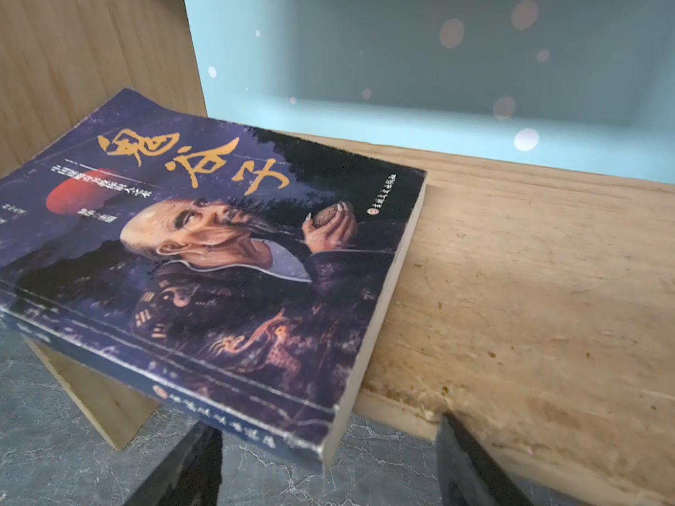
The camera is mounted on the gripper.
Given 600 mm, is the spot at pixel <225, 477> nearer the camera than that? yes
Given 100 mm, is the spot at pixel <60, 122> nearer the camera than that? no
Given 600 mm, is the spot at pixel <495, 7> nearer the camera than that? yes
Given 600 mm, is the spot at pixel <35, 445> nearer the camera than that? yes
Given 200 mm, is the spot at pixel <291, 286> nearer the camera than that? yes
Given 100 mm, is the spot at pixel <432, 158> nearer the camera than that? no
